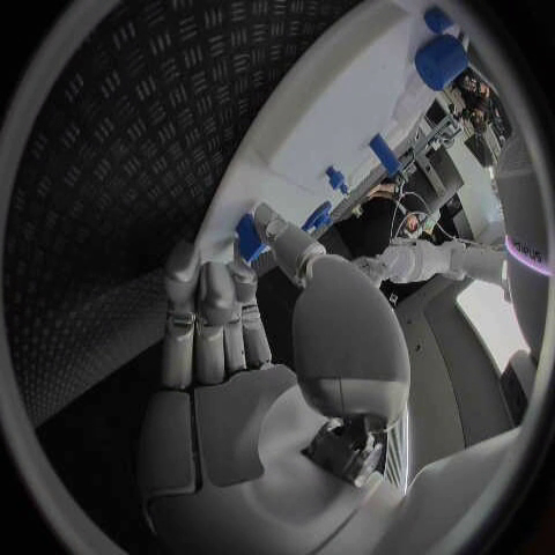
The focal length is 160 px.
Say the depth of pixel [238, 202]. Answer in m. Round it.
0.10

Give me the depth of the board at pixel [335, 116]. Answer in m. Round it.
0.06

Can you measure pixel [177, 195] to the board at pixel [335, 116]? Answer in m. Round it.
0.09

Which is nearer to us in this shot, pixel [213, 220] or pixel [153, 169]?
pixel [153, 169]

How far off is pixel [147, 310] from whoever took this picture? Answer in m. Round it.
0.12

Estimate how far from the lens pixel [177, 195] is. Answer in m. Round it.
0.07

